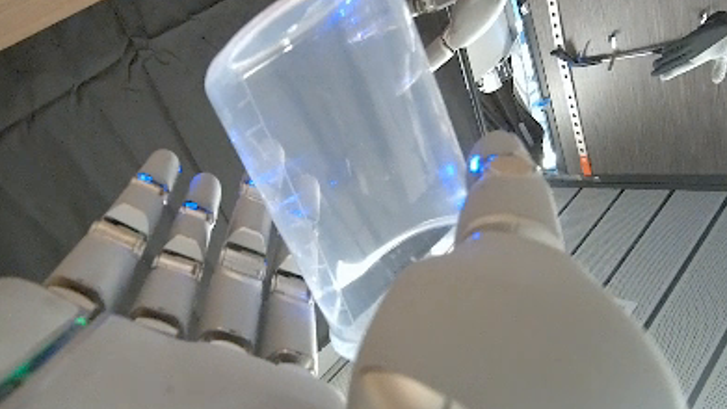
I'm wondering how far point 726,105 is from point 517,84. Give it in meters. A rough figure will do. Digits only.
0.84
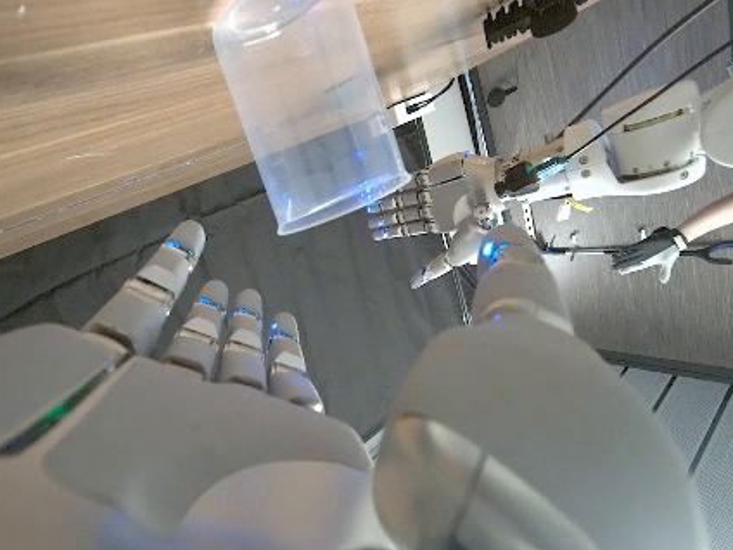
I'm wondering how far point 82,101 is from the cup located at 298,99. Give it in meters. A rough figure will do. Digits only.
0.12
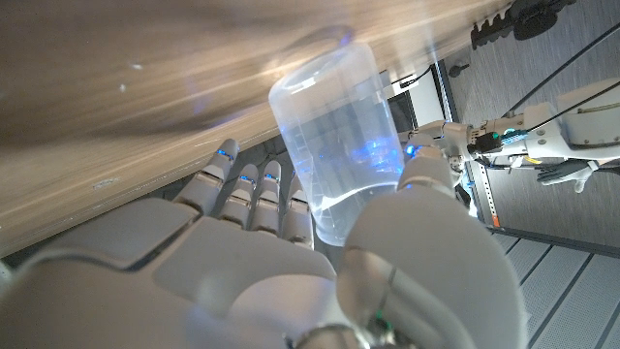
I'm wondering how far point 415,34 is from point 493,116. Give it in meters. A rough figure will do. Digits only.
2.09
